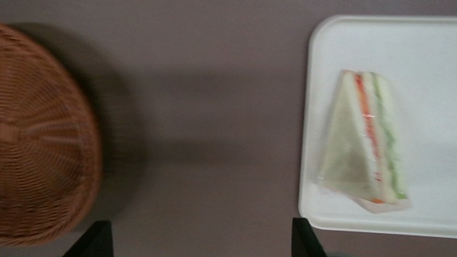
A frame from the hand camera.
Operator: How wide does the hand have to open to take the sandwich?
1: 16.6 centimeters
2: 8.7 centimeters
Robot: 2
Operator: Measure the straight-line distance from the basket seen at (x=34, y=140) to the tray seen at (x=441, y=68).
1: 72.9 centimeters
2: 35.6 centimeters
3: 104.2 centimeters
4: 51.0 centimeters
Robot: 4
